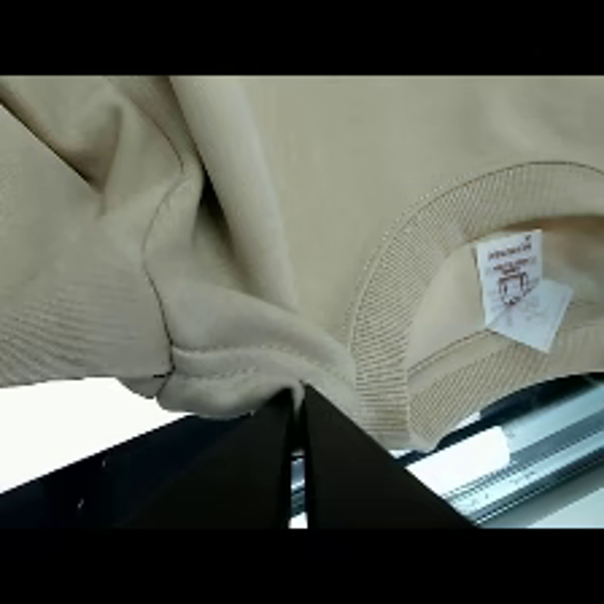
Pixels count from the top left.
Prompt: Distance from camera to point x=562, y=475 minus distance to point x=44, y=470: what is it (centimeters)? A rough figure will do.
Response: 6 cm.

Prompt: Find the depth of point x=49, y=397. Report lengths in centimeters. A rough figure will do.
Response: 22 cm.

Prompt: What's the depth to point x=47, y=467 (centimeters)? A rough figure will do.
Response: 22 cm.

